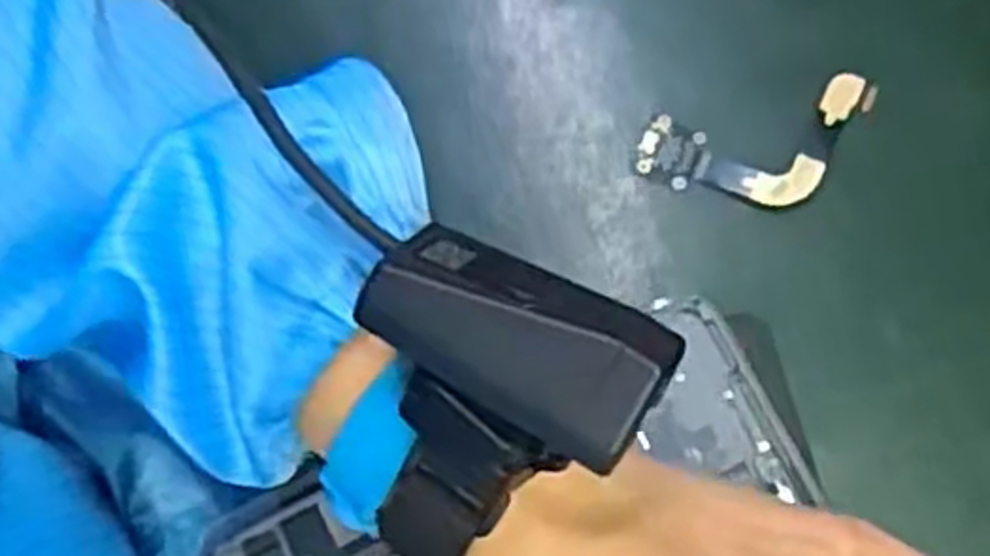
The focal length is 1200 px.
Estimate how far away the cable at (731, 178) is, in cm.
38.3
